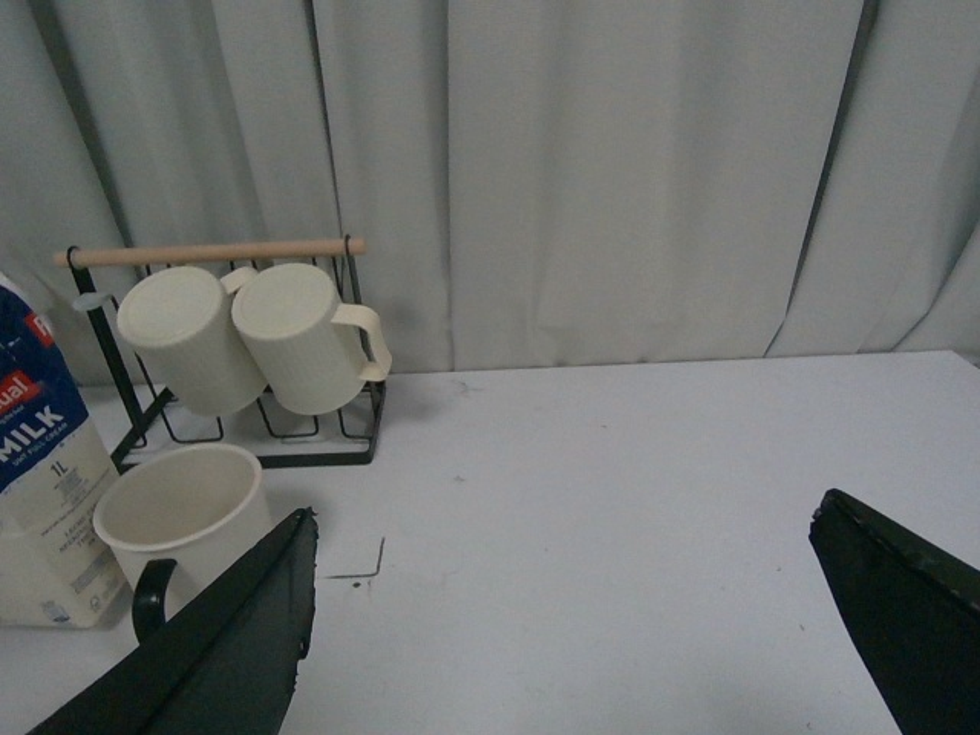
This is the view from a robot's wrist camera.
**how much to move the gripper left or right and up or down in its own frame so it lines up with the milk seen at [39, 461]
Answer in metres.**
0.243 m left, 0.126 m down

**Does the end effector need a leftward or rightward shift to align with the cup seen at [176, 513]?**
left

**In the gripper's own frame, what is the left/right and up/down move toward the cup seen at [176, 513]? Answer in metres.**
0.213 m left, 0.205 m down

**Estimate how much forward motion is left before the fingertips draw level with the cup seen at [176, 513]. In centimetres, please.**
21.9 cm

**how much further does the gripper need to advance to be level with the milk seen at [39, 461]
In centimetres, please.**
17.2 cm

